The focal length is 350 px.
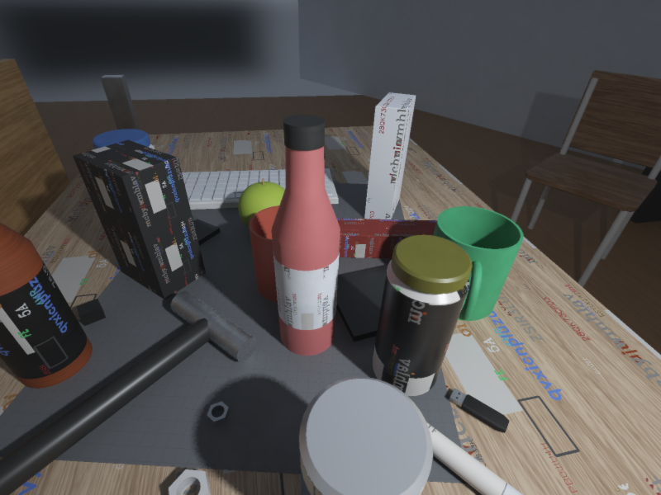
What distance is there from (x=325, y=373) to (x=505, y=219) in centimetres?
26.5

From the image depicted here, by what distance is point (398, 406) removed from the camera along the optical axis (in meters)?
0.205

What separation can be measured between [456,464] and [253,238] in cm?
28.0

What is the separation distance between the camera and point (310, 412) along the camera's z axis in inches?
7.93

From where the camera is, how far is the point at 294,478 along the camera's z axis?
0.272 metres

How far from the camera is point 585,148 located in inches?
68.19

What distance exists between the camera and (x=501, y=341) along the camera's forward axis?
386 mm

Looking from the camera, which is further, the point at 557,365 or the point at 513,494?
the point at 557,365

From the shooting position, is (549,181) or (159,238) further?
(549,181)

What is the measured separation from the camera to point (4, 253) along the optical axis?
263mm

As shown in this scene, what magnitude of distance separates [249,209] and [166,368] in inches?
9.49

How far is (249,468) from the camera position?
10.87 inches

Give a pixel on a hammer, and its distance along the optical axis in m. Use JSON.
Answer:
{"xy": [126, 388], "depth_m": 0.304}

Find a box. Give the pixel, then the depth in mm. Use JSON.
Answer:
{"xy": [144, 214], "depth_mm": 359}

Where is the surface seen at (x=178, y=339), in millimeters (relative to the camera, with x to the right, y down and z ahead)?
(-150, 91, 344)

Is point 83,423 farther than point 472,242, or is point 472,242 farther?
point 472,242

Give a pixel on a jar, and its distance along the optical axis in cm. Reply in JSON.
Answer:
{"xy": [420, 311], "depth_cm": 25.9}

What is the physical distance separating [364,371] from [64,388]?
11.18 inches

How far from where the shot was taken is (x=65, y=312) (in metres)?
0.320

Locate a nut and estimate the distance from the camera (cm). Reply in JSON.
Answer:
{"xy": [216, 408], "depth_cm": 31.0}

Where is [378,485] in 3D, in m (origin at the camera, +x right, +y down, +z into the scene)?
(0.023, 0.117, 0.172)
